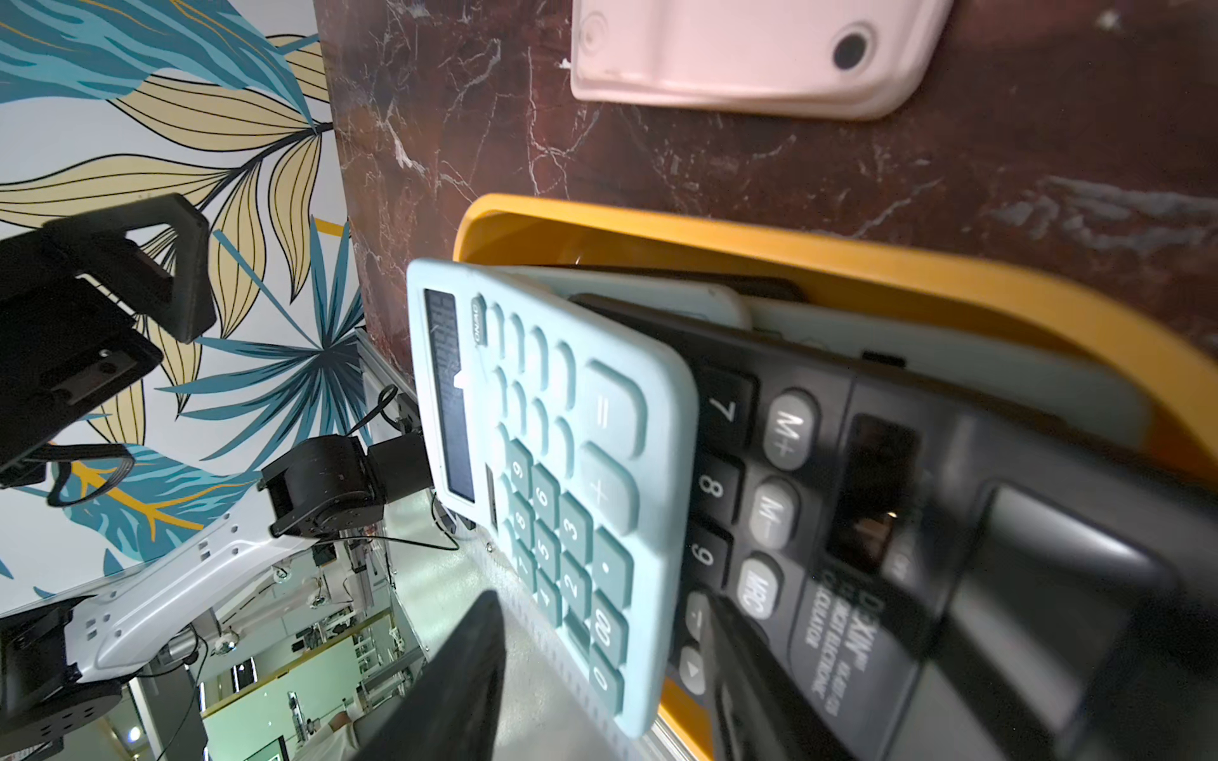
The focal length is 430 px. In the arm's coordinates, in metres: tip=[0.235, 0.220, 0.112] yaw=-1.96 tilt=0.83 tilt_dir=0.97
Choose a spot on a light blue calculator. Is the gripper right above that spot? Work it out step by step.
Light blue calculator: at (556, 403)
Spot straight below the gripper: (648, 580)
Gap right in the image ≈ -0.034 m
Gap up in the image ≈ 0.033 m
Image right, in the arm's axes = (cos(yaw), sin(yaw)) = (cos(-1.96), sin(-1.96)) = (-0.379, -0.925)
Image up, in the arm's axes = (-sin(yaw), cos(yaw)) = (0.925, -0.379)
Move = gap right · image right + gap up · image up = -0.034 · (-0.379, -0.925) + 0.033 · (0.925, -0.379) = (0.043, 0.019) m
Target = tip + move = (0.235, 0.220) + (0.043, 0.019) = (0.278, 0.239) m
Length of the move = √(0.043² + 0.019²) = 0.047 m
Lined up (within 0.02 m)? 0.047 ≥ 0.02, so no
